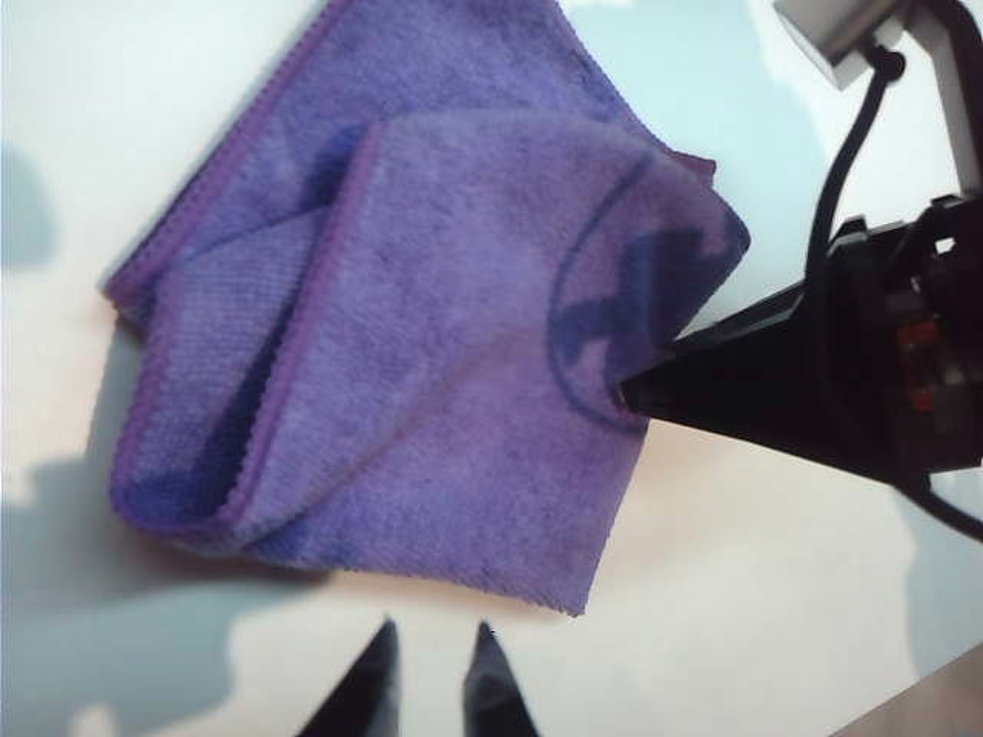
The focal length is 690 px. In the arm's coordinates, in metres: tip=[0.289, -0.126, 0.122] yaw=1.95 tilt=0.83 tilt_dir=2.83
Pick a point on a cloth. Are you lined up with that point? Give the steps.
Cloth: pixel (397, 295)
Going straight down, the gripper lands at: (268, 563)
Offset right in the image: about 0.023 m
Offset up in the image: about 0.062 m
Image right, in the arm's axes = (cos(yaw), sin(yaw)) = (cos(1.95), sin(1.95)) = (-0.370, 0.929)
Image up, in the arm's axes = (-sin(yaw), cos(yaw)) = (-0.929, -0.370)
Move = offset right * image right + offset up * image up = 0.023 * (-0.370, 0.929) + 0.062 * (-0.929, -0.370) = (-0.066, -0.002) m
New position = tip + move = (0.289, -0.126) + (-0.066, -0.002) = (0.223, -0.128) m
Distance to move = sqrt((-0.066)^2 + (-0.002)^2) = 0.066 m
Lined up (within 0.02 m)? 0.066 >= 0.02, so no
